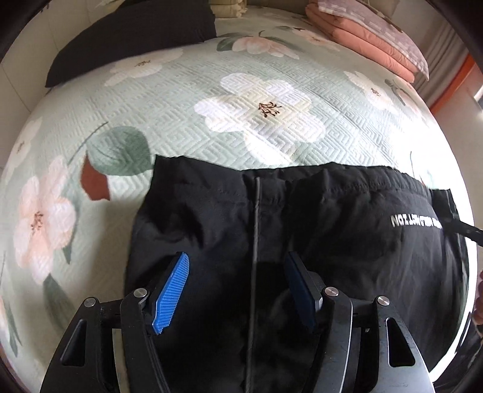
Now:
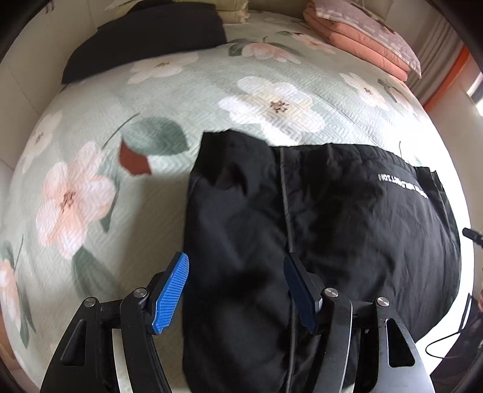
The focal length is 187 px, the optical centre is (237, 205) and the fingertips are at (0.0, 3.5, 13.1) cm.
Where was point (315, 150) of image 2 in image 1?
[307, 179]
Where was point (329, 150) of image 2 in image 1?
[326, 180]
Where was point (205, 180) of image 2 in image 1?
[152, 225]
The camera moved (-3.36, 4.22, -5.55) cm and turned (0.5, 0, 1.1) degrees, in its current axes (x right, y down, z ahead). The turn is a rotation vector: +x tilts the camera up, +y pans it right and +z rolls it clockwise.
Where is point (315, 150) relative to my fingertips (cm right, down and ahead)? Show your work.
Match in image 1: (307, 179)
Lens distortion: too large to triangulate
Estimated depth ≈ 19.5 cm
Right of the camera ≈ 9.0 cm
Down from the camera ≈ -6.4 cm
From the fingertips = (right, down, depth) - fingertips = (9.0, -6.4, 19.5) - (0.0, 3.5, 13.1) = (9.0, -9.9, 6.4) cm
Between the fingers? no
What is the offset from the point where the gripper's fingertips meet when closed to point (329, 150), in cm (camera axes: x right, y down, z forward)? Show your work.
Match in image 1: (326, 180)
Lens distortion: too large to triangulate
Estimated depth ≈ 18.6 cm
Right of the camera ≈ 10.3 cm
Down from the camera ≈ -6.2 cm
From the fingertips = (right, down, depth) - fingertips = (10.3, -6.2, 18.6) - (0.0, 3.5, 13.1) = (10.3, -9.7, 5.5) cm
Between the fingers? no
